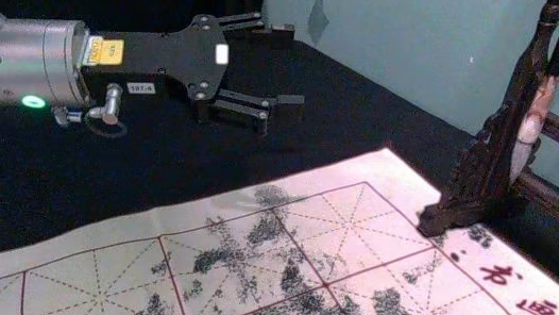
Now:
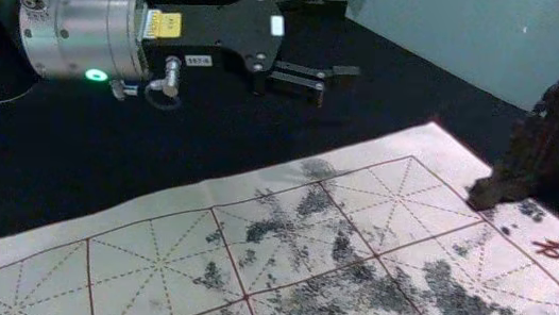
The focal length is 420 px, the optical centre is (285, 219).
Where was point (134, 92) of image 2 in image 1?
[78, 118]
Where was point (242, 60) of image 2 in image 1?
[185, 88]
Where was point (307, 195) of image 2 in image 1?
[259, 222]
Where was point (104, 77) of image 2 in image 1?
[42, 104]
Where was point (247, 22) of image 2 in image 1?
[191, 50]
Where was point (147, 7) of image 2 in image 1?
[88, 34]
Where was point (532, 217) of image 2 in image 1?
[481, 243]
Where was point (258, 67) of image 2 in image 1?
[201, 96]
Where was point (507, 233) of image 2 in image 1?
[456, 259]
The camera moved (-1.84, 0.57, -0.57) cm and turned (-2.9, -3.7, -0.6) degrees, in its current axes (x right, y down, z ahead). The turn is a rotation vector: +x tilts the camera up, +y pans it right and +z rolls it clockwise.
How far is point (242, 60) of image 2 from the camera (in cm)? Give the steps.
Match in image 1: (185, 88)
Lens distortion: small
Corrected for the turn = (185, 88) rotated by (2.9, 3.7, 0.6) degrees = (213, 65)
Shift in x = 213 - 242 = -29 px
Pixels from centre = 213 - 285 = -72 px
Depth = (focal length · move right - pixels from centre · move ahead) / shift = (420 · (-1.84) - (-72) · (-0.57)) / (-29) = (-772.8 - 41.04) / (-29) = -813.84 / (-29) = 28.1 cm
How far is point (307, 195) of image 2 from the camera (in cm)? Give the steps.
Match in image 1: (259, 222)
Lens distortion: small
Corrected for the turn = (259, 222) rotated by (2.9, 3.7, 0.6) degrees = (286, 201)
Shift in x = 286 - 307 = -21 px
Pixels from centre = 286 - 285 = 1 px
Depth = (focal length · move right - pixels from centre · move ahead) / shift = (420 · (-1.84) - 1 · (-0.57)) / (-21) = (-772.8 - (-0.57)) / (-21) = -772.23 / (-21) = 36.8 cm
